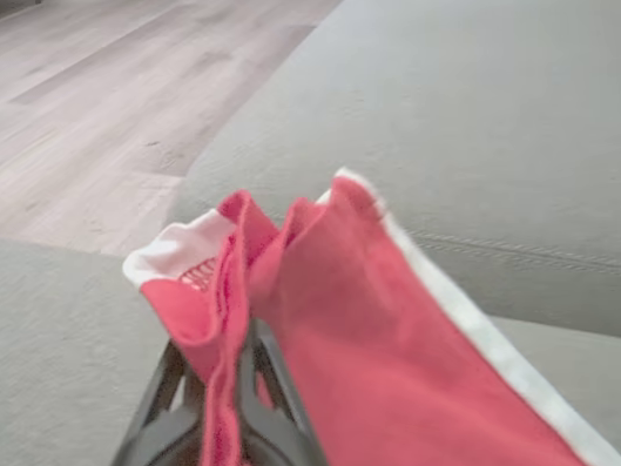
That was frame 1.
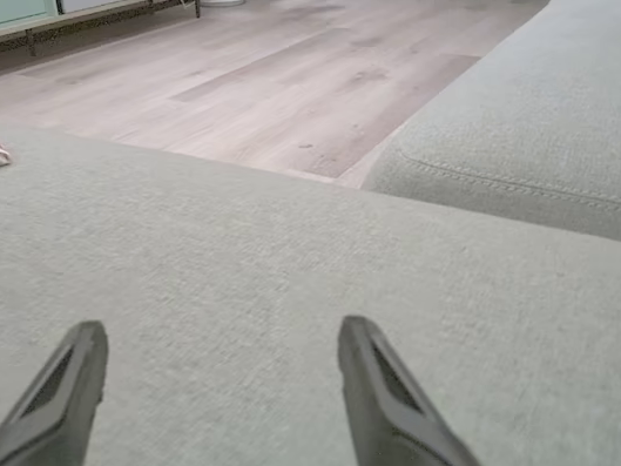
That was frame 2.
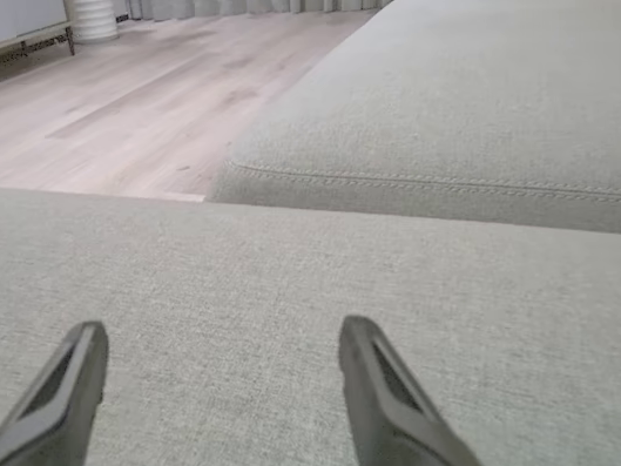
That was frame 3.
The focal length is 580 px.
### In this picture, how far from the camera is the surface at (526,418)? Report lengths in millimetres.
about 180 mm

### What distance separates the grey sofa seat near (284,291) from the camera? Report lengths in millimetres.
about 244 mm

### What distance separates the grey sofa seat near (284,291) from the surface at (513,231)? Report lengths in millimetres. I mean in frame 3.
about 140 mm

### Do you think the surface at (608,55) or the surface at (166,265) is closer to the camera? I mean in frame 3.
the surface at (166,265)

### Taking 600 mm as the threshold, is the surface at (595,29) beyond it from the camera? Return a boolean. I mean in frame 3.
true

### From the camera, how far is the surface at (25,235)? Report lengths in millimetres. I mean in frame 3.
about 309 mm

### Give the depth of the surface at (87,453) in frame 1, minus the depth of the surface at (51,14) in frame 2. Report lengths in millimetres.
-1987 mm

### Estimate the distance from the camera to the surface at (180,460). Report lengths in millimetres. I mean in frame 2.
about 174 mm

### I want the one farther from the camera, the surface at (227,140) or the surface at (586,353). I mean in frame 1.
the surface at (227,140)

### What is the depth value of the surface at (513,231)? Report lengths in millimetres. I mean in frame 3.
about 321 mm

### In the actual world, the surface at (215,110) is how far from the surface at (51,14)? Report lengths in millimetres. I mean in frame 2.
about 996 mm

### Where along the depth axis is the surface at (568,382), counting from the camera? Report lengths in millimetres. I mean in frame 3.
about 196 mm

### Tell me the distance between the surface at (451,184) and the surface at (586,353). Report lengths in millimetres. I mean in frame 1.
about 197 mm

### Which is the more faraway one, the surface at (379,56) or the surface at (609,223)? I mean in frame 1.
the surface at (379,56)

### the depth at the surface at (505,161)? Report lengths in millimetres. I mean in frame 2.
about 519 mm

